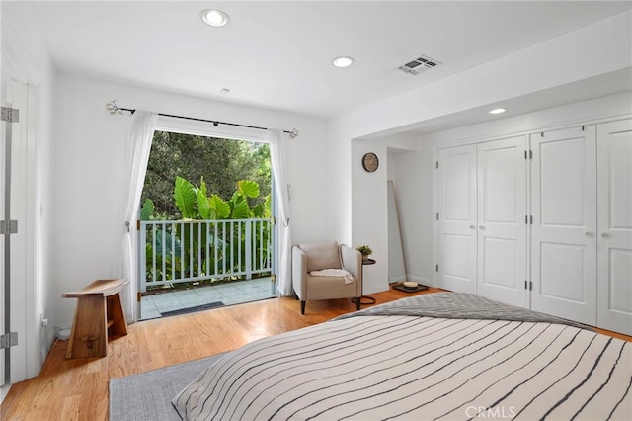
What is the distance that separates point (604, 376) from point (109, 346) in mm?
3257

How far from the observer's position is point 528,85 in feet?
8.20

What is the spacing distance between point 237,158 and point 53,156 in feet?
12.6

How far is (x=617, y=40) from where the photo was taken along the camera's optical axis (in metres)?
2.07

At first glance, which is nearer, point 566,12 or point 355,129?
point 566,12

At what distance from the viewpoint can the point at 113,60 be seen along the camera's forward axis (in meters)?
2.72

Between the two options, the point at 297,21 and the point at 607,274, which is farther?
the point at 607,274

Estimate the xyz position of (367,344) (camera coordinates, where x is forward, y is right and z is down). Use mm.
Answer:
(1351, 214, 551)

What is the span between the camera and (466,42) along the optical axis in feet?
7.94

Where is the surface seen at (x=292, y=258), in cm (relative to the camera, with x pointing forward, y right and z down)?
(418, -30, 61)

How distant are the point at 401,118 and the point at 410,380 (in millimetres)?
2979

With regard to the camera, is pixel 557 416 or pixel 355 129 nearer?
pixel 557 416

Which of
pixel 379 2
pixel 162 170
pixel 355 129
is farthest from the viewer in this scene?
pixel 162 170

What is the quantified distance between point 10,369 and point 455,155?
487cm

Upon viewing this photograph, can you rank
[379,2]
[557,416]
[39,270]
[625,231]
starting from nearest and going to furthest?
[557,416] < [379,2] < [39,270] < [625,231]

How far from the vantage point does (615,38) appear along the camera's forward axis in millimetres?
2076

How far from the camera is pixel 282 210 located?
13.7 ft

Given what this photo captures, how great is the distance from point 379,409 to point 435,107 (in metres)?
2.91

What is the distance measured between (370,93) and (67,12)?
2.62 m

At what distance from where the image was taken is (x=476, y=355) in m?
1.24

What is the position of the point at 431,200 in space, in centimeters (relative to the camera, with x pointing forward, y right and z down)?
(478, 168, -15)

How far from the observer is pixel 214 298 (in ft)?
14.2

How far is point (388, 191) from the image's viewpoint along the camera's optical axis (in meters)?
5.18
